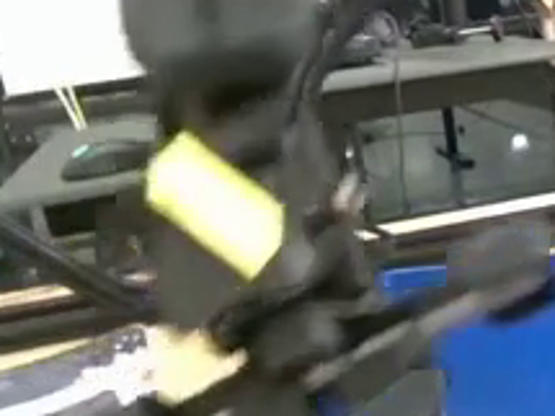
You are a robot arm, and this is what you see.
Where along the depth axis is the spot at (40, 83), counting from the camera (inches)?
About 126.5 inches
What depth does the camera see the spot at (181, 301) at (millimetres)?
About 277 millimetres
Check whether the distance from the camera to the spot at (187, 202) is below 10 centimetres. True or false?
False
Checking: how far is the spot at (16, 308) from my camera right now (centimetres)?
About 81.0 centimetres
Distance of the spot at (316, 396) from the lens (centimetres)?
About 28.8 centimetres
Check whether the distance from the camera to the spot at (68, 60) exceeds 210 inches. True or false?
False
